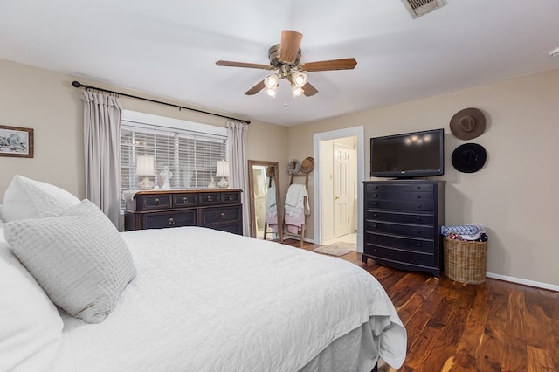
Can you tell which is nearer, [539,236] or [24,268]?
[24,268]

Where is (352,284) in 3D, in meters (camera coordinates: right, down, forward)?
(0.35, 0.47, 1.17)

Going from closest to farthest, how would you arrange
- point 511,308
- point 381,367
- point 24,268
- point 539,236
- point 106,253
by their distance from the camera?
point 24,268, point 106,253, point 381,367, point 511,308, point 539,236

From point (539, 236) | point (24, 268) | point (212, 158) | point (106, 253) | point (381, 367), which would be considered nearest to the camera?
point (24, 268)

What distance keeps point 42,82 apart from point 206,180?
2172 millimetres

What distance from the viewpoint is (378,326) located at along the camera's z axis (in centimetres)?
127

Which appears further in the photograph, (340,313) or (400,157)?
(400,157)

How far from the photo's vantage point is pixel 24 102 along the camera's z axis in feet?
8.18

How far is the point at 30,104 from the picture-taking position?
8.27 feet

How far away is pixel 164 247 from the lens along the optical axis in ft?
5.12

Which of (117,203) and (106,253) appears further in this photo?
(117,203)

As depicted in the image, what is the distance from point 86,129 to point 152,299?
9.06 ft

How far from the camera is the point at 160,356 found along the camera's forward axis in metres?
0.62

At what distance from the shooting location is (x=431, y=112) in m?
3.50

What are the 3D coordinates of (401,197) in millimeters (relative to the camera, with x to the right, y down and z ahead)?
(1626, 157, 3281)

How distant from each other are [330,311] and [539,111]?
3.54 metres

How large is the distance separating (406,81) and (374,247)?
2.24 metres

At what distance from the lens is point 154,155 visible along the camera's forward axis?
3.45 meters

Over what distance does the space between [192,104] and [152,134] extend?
76cm

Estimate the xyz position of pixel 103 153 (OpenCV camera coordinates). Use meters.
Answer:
(-2.07, -0.39, 2.89)

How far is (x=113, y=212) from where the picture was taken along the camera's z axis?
2936 mm

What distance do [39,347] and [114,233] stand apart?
549 mm

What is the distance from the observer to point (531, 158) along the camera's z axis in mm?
2840
